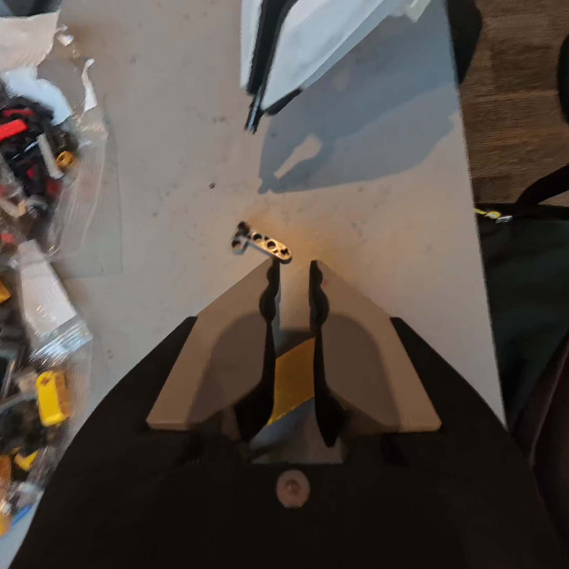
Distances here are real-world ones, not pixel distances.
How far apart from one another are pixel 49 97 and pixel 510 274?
1.071 feet

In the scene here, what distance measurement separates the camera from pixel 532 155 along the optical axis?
0.865 metres

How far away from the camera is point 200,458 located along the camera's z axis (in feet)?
0.202

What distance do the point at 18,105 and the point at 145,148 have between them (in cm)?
6.2

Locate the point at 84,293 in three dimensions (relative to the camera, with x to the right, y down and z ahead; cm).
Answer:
(-10.4, 0.5, 15.4)

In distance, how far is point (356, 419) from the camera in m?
0.065

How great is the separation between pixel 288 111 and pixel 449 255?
12.0 centimetres

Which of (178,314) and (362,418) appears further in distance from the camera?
(178,314)

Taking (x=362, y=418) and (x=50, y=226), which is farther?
(x=50, y=226)

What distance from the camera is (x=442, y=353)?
6.02 inches

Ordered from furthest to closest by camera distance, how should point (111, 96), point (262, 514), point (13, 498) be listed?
point (111, 96) > point (13, 498) > point (262, 514)

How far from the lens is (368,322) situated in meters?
0.092

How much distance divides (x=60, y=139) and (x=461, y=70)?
644 mm

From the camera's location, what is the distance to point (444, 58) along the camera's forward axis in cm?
16.3

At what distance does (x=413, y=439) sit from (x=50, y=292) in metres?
0.172

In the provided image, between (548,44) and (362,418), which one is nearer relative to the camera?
(362,418)

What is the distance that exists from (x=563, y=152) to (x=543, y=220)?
98.4 cm

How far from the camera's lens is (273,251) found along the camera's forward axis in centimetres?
15.5

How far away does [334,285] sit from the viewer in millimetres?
109

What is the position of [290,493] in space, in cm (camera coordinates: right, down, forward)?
(0.1, 3.9, 5.2)

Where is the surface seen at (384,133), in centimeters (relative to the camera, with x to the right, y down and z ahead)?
(5.7, -8.5, 16.0)

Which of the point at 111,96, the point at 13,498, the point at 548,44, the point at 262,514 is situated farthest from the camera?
the point at 548,44

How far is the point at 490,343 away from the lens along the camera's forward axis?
15.3cm
